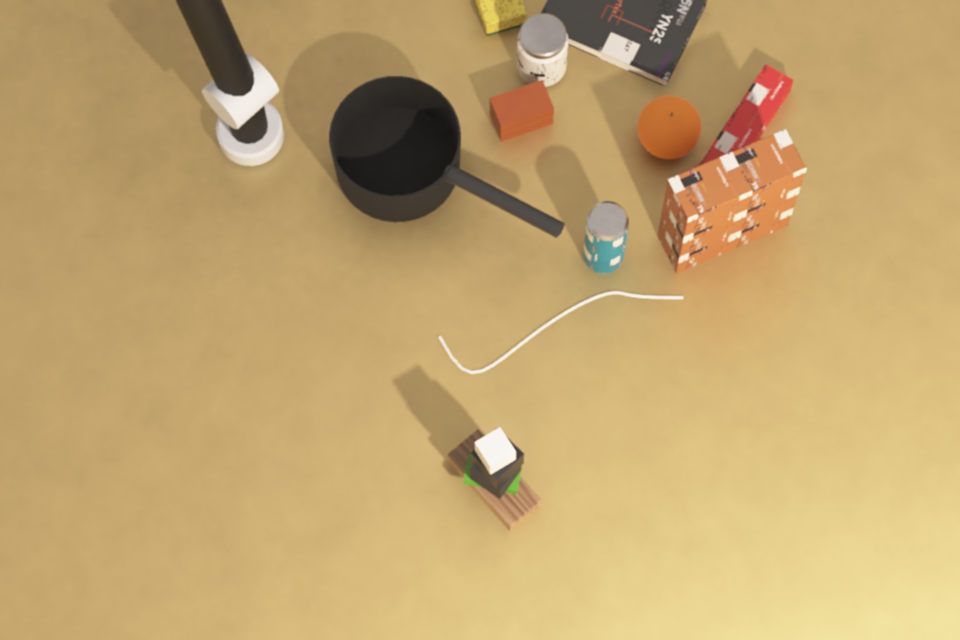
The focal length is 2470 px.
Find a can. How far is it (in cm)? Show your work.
Pixel: (605, 237)
Edges: (585, 234), (625, 240)
Span in pixels = sqrt((625 - 585)^2 + (240 - 234)^2) = 40 px
True span: about 5.0 cm
Depth = focal length * true span / span in pixels = 2470 * 5.0 / 40 = 308.8 cm
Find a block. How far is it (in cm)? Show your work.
Pixel: (521, 110)
Edges: (493, 120), (550, 100)
Span in pixels = sqrt((550 - 493)^2 + (120 - 100)^2) = 60 px
True span: about 8.0 cm
Depth = focal length * true span / span in pixels = 2470 * 8.0 / 60 = 329.3 cm
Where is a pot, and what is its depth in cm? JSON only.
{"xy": [409, 154], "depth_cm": 326.2}
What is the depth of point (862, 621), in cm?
306.8
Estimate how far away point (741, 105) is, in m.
3.25
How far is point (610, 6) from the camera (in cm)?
331.0
